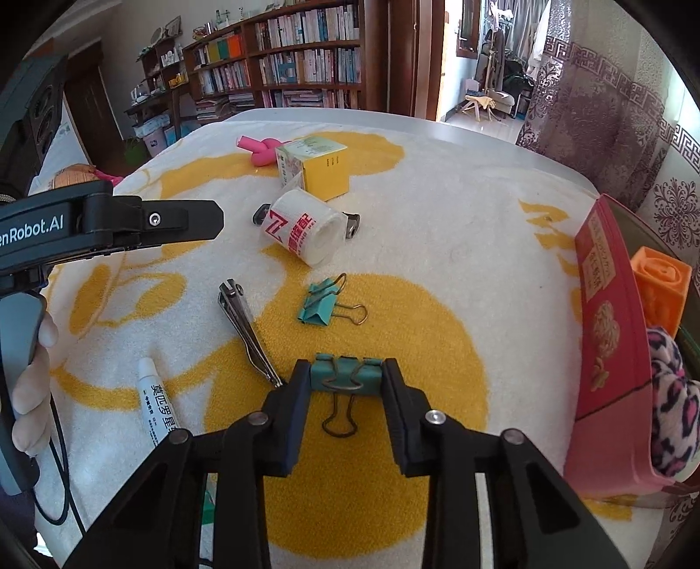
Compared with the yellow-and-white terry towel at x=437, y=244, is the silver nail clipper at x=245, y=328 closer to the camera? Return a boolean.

True

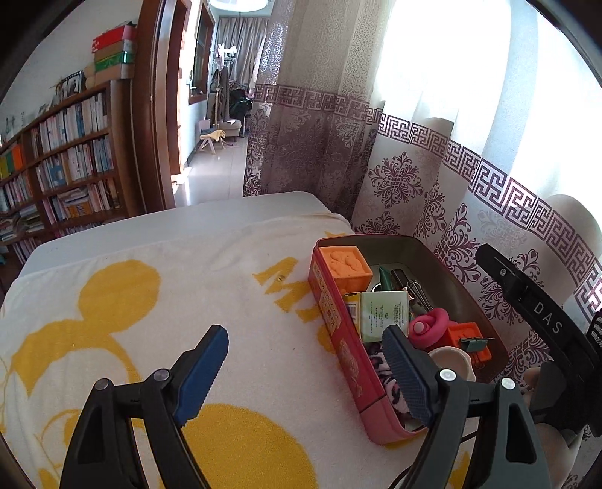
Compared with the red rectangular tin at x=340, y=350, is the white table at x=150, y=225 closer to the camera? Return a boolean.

False

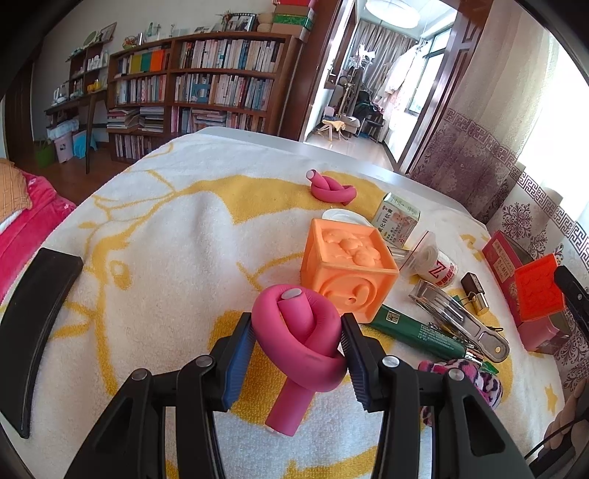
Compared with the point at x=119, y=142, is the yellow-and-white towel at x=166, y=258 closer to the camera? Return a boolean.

True

